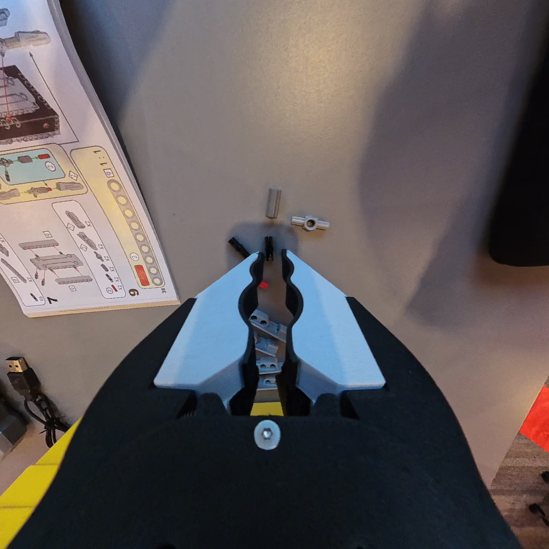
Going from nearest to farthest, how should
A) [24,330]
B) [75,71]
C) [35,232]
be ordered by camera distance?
[75,71] → [35,232] → [24,330]

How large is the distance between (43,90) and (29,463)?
15.57 inches

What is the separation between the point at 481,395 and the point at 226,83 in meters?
0.299

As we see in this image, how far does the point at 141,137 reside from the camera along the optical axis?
130mm

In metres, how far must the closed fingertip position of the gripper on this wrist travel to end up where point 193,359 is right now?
0.094

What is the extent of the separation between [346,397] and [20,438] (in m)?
0.343

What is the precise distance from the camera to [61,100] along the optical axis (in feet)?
0.359

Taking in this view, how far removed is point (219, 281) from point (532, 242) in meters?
0.169

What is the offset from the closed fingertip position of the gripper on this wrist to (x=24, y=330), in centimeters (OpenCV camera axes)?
(-20.7, 6.1, 3.8)

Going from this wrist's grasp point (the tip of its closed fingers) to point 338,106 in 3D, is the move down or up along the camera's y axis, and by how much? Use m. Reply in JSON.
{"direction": "up", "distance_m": 0.074}

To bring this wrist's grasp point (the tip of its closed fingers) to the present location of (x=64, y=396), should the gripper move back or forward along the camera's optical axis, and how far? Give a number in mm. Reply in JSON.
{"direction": "forward", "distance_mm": 69}

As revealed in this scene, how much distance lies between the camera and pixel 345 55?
112 mm

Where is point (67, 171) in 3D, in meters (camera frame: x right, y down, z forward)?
(-0.116, -0.058, 0.129)

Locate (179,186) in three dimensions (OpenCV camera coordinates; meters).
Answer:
(-0.057, -0.053, 0.140)

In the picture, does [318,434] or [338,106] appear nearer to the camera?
[318,434]

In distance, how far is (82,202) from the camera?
0.139 metres

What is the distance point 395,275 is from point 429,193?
0.054 meters

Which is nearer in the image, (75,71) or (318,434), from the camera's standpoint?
(318,434)

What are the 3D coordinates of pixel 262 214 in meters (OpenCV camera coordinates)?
(-0.008, -0.037, 0.145)

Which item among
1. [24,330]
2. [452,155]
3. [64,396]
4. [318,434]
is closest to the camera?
[318,434]

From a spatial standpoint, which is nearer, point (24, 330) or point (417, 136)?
point (417, 136)

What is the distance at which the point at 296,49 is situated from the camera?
112 millimetres

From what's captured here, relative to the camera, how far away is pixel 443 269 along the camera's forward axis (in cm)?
15.4

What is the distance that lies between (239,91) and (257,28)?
0.026 m

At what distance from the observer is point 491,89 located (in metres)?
0.115

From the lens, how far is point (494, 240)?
13.7cm

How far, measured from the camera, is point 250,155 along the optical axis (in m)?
0.131
